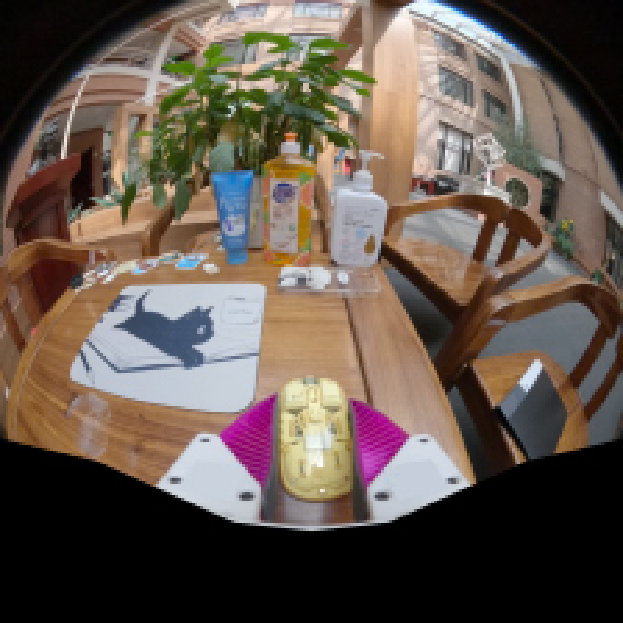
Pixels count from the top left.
How far from the camera would you say pixel (159, 168) is? Tell me briefly.
Answer: 71 centimeters.
Point to the light grey mouse mat.
Answer: (173, 346)
the depth at the white pump bottle? Tell me briefly.
Answer: Roughly 36 centimeters.
Does the photo show a yellow-orange bottle? Answer yes or no.
Answer: yes
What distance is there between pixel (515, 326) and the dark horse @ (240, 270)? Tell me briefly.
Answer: This photo doesn't show any dark horse.
Estimate the camera's range to the wooden desk @ (335, 349). Tell me briefly.
Answer: Around 26 centimeters.
